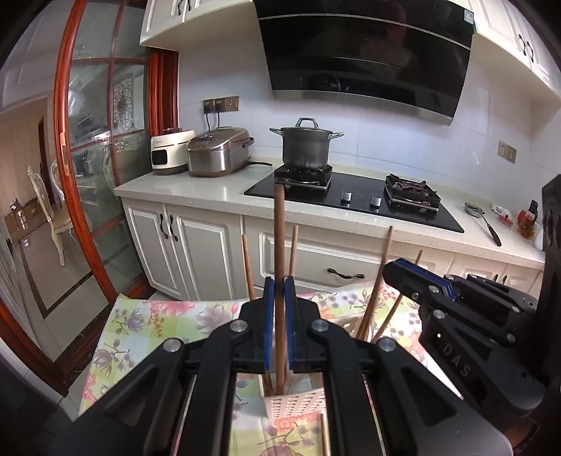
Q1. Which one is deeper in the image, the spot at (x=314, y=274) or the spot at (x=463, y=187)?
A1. the spot at (x=463, y=187)

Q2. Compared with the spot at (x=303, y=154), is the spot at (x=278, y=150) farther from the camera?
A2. yes

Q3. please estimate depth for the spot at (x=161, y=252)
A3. approx. 39.3 inches

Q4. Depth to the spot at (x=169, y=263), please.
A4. approx. 40.3 inches

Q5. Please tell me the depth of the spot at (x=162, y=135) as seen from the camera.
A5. approx. 36.3 inches

